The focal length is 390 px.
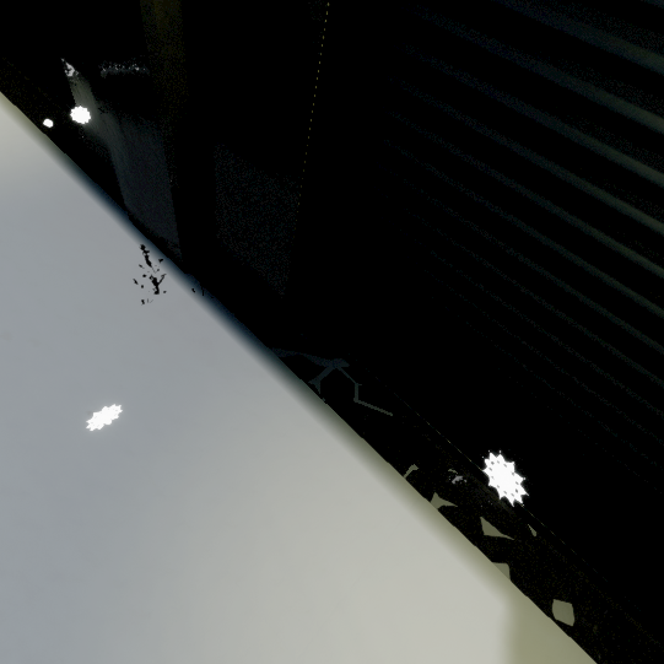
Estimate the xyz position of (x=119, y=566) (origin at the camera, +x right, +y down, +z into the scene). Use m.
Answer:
(-1.25, 1.37, 2.24)

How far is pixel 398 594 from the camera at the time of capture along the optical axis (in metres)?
2.46

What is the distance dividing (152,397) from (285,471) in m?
1.12

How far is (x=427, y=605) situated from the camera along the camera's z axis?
246cm

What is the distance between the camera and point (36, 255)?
3.32 metres

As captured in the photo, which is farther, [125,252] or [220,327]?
[125,252]

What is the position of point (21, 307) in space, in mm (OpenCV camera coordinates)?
(-2509, -198, 3032)

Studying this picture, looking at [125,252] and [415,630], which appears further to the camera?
[125,252]

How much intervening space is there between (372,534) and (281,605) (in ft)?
2.29

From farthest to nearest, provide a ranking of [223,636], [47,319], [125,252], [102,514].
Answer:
[125,252], [47,319], [102,514], [223,636]

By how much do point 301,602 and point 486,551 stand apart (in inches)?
53.8

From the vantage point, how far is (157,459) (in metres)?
2.61

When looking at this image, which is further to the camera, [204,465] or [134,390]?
[134,390]

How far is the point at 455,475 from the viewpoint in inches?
123

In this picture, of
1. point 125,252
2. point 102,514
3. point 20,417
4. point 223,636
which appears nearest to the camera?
point 223,636

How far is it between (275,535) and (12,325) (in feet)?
8.37

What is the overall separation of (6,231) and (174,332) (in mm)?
1903

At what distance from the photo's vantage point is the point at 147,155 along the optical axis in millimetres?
2761

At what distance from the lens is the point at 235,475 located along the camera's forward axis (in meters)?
2.65

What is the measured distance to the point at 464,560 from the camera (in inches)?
104

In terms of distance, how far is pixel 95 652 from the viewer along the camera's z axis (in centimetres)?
202

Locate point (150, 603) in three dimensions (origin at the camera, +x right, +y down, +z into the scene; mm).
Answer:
(-1033, 1533, 2185)

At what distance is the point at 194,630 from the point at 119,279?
2.69 m
